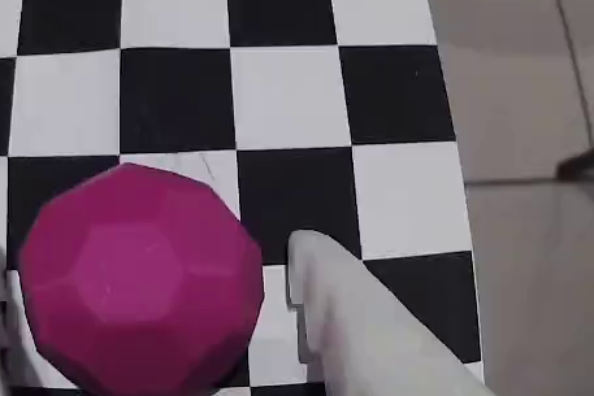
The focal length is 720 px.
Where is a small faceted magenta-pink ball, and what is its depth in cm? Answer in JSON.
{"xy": [142, 269], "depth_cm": 8.2}
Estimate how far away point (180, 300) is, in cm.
8.2
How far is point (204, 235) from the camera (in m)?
0.09
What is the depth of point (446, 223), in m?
0.12
